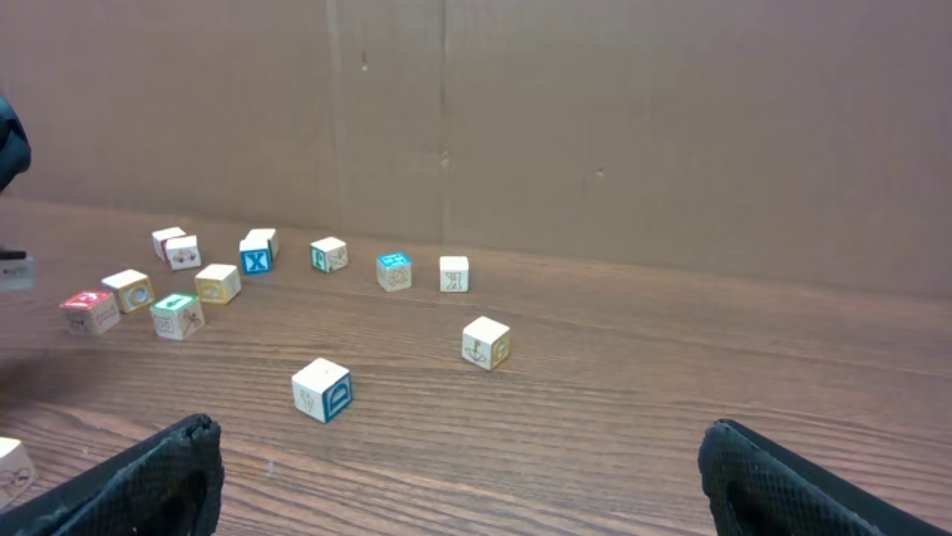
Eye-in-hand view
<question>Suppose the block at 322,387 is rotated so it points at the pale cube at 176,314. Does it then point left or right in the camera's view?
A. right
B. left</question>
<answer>B</answer>
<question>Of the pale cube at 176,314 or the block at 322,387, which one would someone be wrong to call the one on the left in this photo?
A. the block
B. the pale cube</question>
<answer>A</answer>
